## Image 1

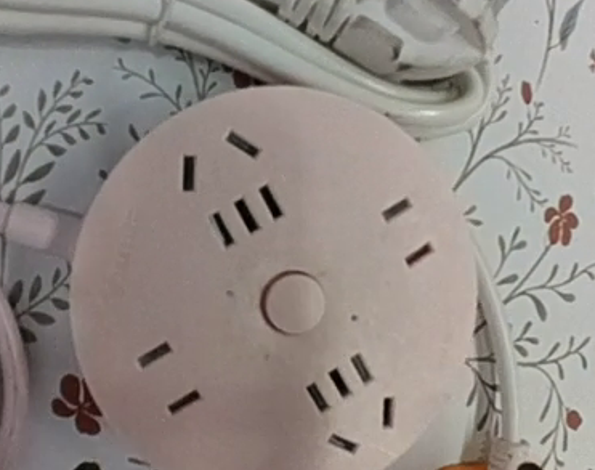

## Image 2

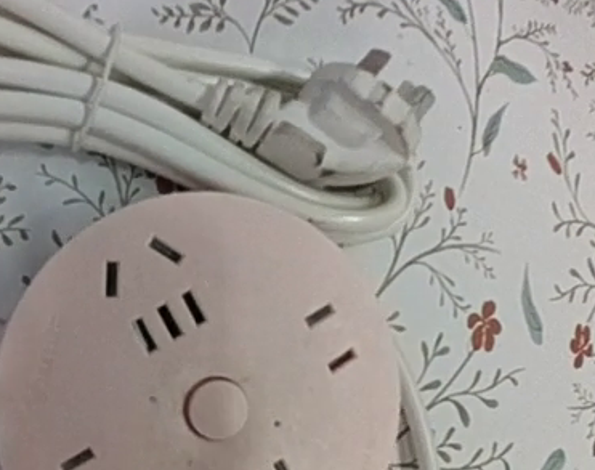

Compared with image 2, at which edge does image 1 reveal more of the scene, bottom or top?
bottom
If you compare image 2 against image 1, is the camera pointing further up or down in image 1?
down
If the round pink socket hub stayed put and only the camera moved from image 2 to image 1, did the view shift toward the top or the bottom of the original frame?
the bottom
